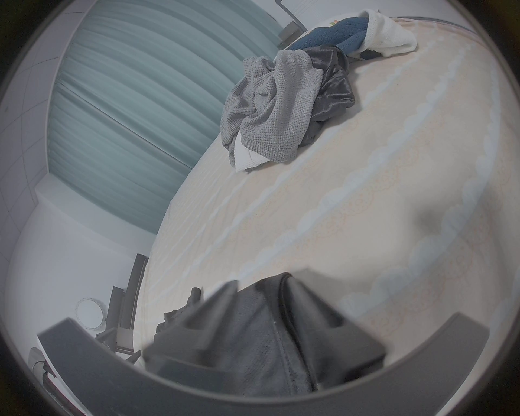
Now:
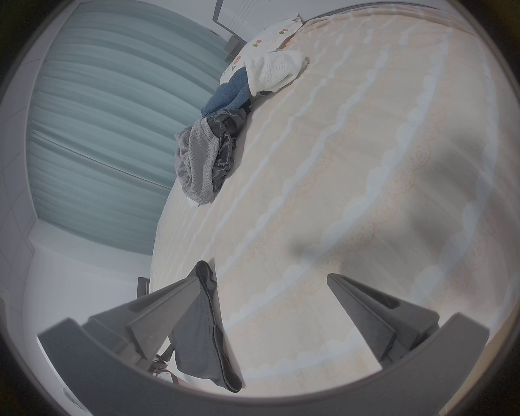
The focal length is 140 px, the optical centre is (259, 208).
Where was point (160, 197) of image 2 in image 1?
[179, 175]
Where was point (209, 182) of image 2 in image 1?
[305, 121]
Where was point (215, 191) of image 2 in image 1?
[305, 142]
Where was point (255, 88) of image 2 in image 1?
[373, 39]
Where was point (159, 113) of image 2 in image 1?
[198, 85]
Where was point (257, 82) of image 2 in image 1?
[377, 34]
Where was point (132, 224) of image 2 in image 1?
[143, 198]
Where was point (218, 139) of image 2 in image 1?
[323, 71]
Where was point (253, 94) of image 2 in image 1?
[364, 48]
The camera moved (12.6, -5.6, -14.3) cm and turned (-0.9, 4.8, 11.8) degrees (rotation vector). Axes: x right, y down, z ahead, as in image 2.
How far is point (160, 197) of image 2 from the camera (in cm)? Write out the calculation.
Match in image 1: (179, 175)
Lens distortion: too large to triangulate
Estimated depth ~ 160.4 cm
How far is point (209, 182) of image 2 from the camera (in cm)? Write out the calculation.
Match in image 1: (305, 121)
Lens distortion: too large to triangulate
Estimated depth ~ 28.7 cm
